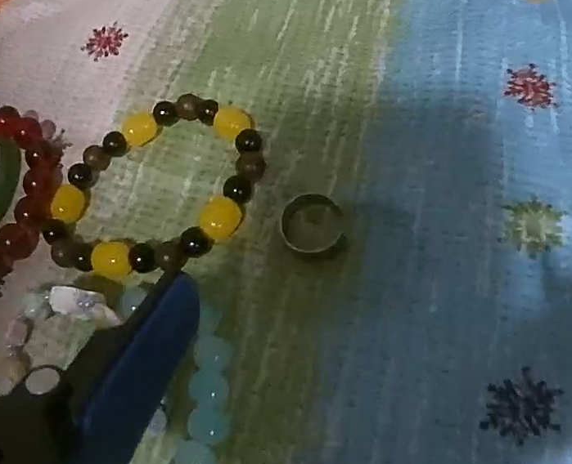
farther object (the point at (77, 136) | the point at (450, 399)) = point at (77, 136)
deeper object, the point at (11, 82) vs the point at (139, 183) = point at (11, 82)
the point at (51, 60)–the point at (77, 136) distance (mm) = 56
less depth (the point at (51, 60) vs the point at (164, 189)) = point at (164, 189)
